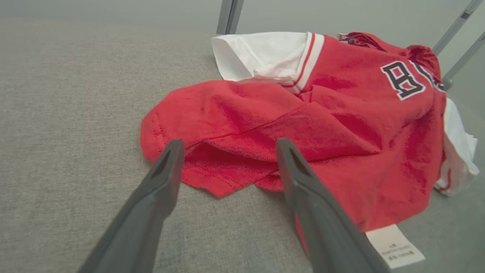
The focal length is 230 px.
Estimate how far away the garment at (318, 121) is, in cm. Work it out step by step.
True span ≈ 22.9 cm
Opposite edges: (174, 90), (442, 149)
Apparent span = √((442 − 174)² + (149 − 90)²) = 274 px
Depth = focal length × true span ÷ apparent span = 230 × 22.9 ÷ 274 = 19.2 cm
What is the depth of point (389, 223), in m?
0.173
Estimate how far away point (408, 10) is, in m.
0.873
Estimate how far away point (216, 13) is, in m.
0.655
